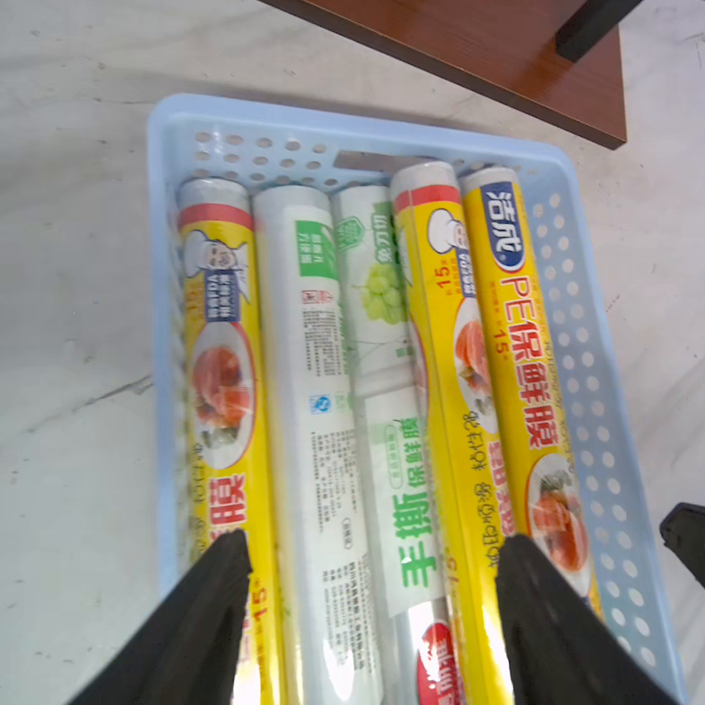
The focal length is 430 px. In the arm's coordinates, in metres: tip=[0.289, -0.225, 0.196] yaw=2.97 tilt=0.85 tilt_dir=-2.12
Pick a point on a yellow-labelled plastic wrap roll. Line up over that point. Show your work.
Yellow-labelled plastic wrap roll: at (435, 251)
Where the gripper would land: (273, 502)
Offset right in the picture: about 0.074 m
Offset up in the picture: about 0.124 m
Picture right, in the arm's axes = (cos(yaw), sin(yaw)) = (cos(2.97), sin(2.97)) = (-0.985, 0.171)
Picture up, in the arm's axes = (-sin(yaw), cos(yaw)) = (-0.171, -0.985)
Move = offset right * picture right + offset up * picture up = 0.074 * (-0.985, 0.171) + 0.124 * (-0.171, -0.985) = (-0.094, -0.109) m
New position = tip + move = (0.289, -0.225) + (-0.094, -0.109) = (0.195, -0.334) m
Length of the move = sqrt((-0.094)^2 + (-0.109)^2) = 0.144 m
Already lined up (within 0.02 m)? 0.144 >= 0.02, so no
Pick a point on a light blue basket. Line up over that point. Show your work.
Light blue basket: at (259, 144)
Where the gripper would land: (273, 502)
Offset right in the picture: about -0.026 m
Offset up in the picture: about 0.163 m
Picture right, in the arm's axes = (cos(yaw), sin(yaw)) = (cos(2.97), sin(2.97)) = (-0.985, 0.171)
Picture up, in the arm's axes = (-sin(yaw), cos(yaw)) = (-0.171, -0.985)
Move = offset right * picture right + offset up * picture up = -0.026 * (-0.985, 0.171) + 0.163 * (-0.171, -0.985) = (-0.002, -0.165) m
New position = tip + move = (0.289, -0.225) + (-0.002, -0.165) = (0.287, -0.390) m
Length of the move = sqrt((-0.002)^2 + (-0.165)^2) = 0.165 m
Already lined up (within 0.02 m)? 0.165 >= 0.02, so no
